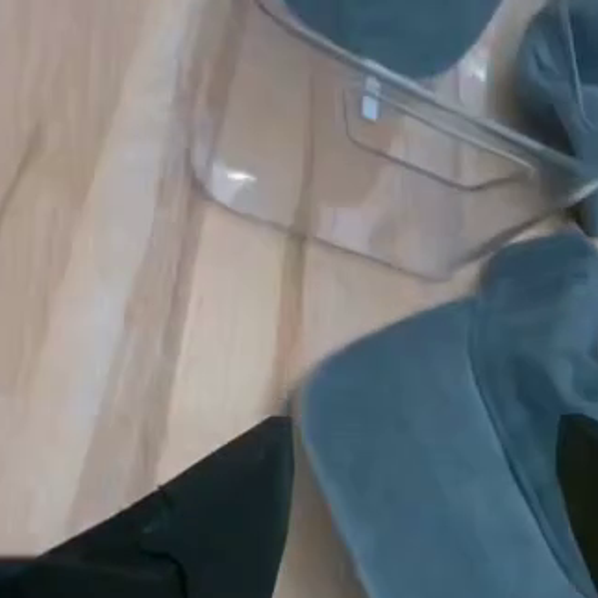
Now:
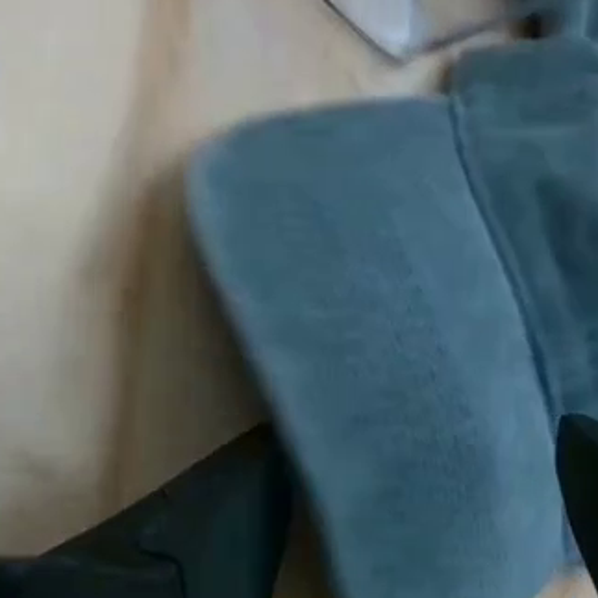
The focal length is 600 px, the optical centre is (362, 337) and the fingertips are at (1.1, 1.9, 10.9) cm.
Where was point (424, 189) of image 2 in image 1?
[437, 374]
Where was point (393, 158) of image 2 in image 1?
[415, 360]
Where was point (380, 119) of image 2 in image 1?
[416, 328]
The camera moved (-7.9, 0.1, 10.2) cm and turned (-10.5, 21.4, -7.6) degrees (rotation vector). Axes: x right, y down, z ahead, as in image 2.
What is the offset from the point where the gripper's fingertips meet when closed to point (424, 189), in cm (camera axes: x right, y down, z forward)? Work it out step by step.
Same point in image 1: (437, 374)
Lens distortion: small
With the camera's turn undone = (437, 374) rotated by (10.5, -21.4, 7.6) degrees = (211, 257)
Disparity in x = 211 − 424 = -213 px
Pixels from centre = 211 − 362 = -151 px
Depth = (focal length × move right − pixels from centre × move ahead) / disparity = (600 × (-7.9) − (-151) × 10.2) / (-213) = (-4740 − (-1540.2)) / (-213) = -3199.8 / (-213) = 15.0 cm
Right of the camera = (x − centre x) × depth / focal length = (424 − 362) × 15.0 / 600 = 1.6 cm
Down from the camera = (y − centre y) × depth / focal length = (189 − 337) × 15.0 / 600 = -3.7 cm
From the fingertips = (right, down, depth) − fingertips = (1.6, -3.7, 15.0) − (1.1, 1.9, 10.9) = (0.5, -5.6, 4.1) cm
If I closed now, would that point be between the fingertips? no
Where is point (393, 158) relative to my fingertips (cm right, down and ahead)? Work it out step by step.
Same point in image 1: (415, 360)
Lens distortion: small
With the camera's turn undone = (415, 360) rotated by (10.5, -21.4, 7.6) degrees = (189, 239)
Disparity in x = 189 − 393 = -204 px
Pixels from centre = 189 − 362 = -173 px
Depth = (focal length × move right − pixels from centre × move ahead) / disparity = (600 × (-7.9) − (-173) × 10.2) / (-204) = (-4740 − (-1764.6)) / (-204) = -2975.4 / (-204) = 14.6 cm
Right of the camera = (x − centre x) × depth / focal length = (393 − 362) × 14.6 / 600 = 0.8 cm
Down from the camera = (y − centre y) × depth / focal length = (158 − 337) × 14.6 / 600 = -4.4 cm
From the fingertips = (right, down, depth) − fingertips = (0.8, -4.4, 14.6) − (1.1, 1.9, 10.9) = (-0.3, -6.3, 3.7) cm
If I closed now, would that point be between the fingertips? no
